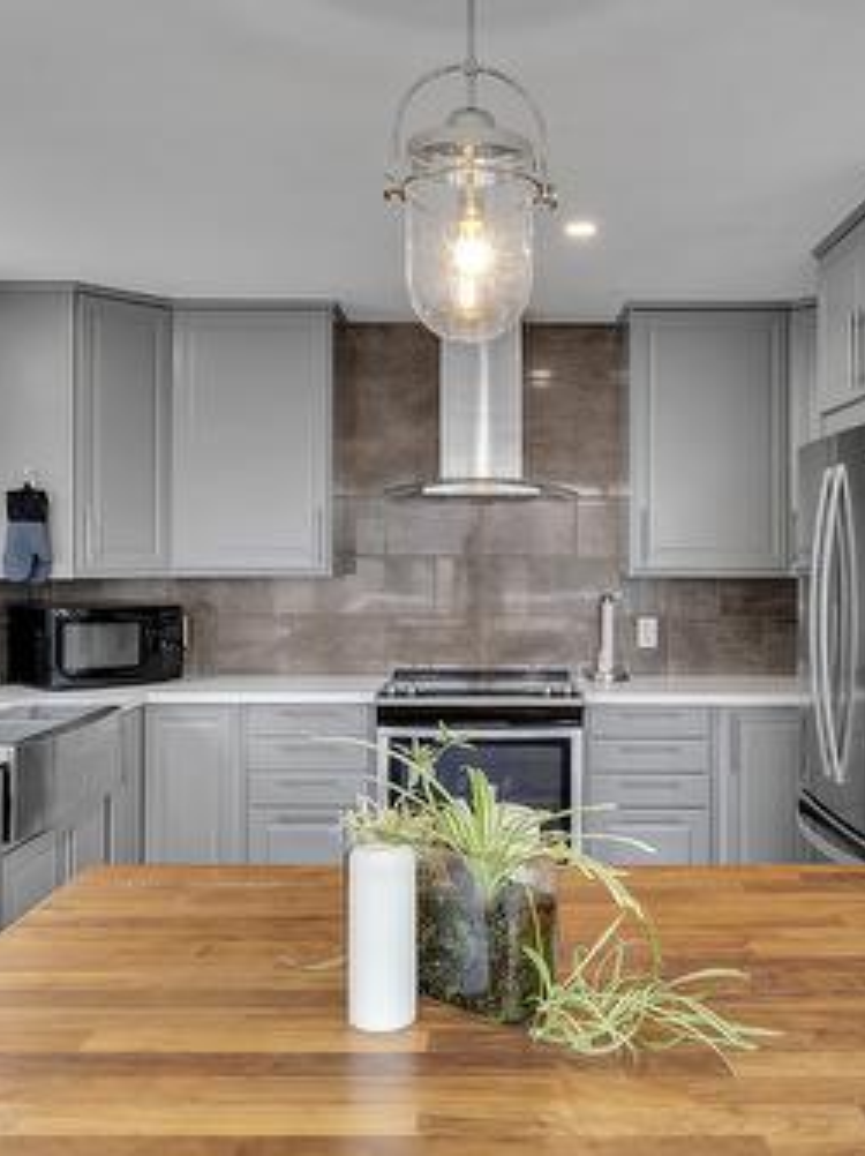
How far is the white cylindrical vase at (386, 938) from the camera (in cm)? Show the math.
Edges: (382, 844), (381, 1033)
True span ~ 19.5 cm
Apparent span = sqrt((382 - 381)**2 + (1033 - 844)**2) = 189 px
Focal length ~ 1260 px
Depth = focal length * true span / apparent span = 1260 * 19.5 / 189 = 130.0 cm
